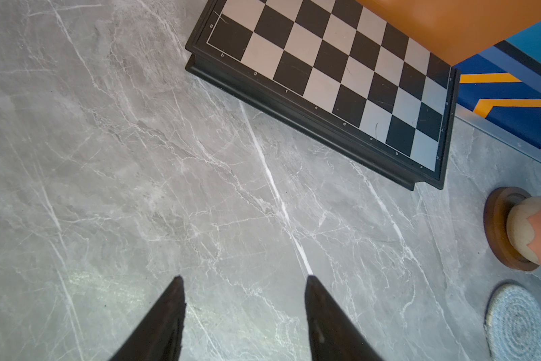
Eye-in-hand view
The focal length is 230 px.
gripper tip distance to the wooden disc (cm) ... 43.6
